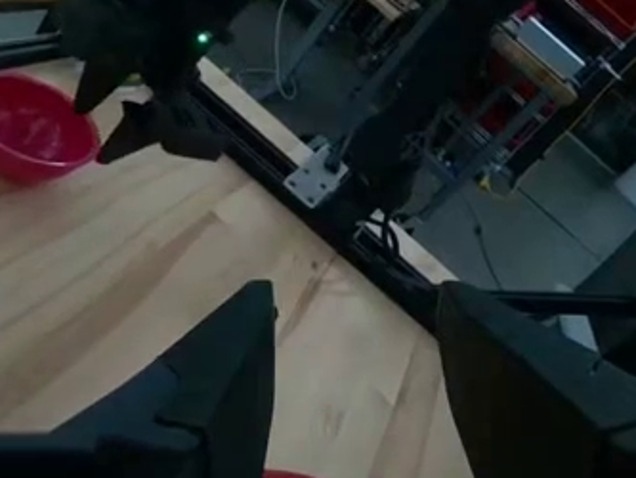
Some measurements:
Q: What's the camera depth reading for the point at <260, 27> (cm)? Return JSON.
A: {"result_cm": 392.4}
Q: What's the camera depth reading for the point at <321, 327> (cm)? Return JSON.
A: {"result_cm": 67.0}
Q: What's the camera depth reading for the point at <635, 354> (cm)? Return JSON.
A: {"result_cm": 72.8}
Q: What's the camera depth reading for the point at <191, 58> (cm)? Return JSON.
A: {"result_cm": 44.4}
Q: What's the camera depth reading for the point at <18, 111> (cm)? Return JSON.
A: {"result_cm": 56.9}
